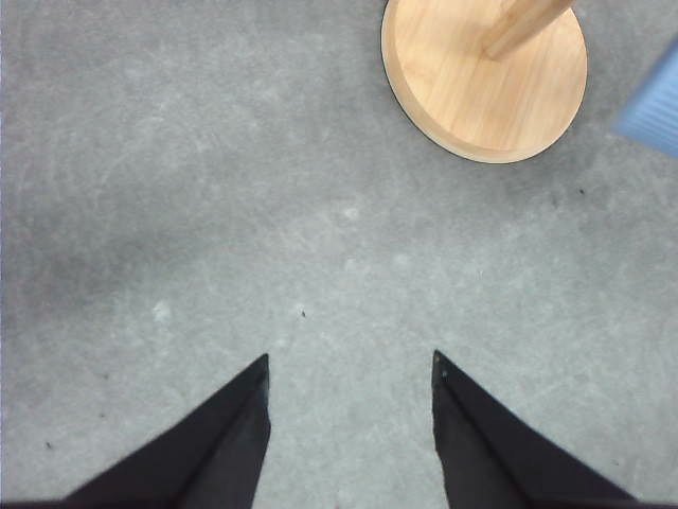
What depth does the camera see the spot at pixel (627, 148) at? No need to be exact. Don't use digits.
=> fourteen inches
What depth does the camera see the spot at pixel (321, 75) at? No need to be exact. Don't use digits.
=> twelve inches
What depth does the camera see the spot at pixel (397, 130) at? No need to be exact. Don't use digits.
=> thirteen inches
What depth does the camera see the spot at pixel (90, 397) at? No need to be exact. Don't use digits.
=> ten inches
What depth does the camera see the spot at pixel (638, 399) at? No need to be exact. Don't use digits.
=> thirteen inches
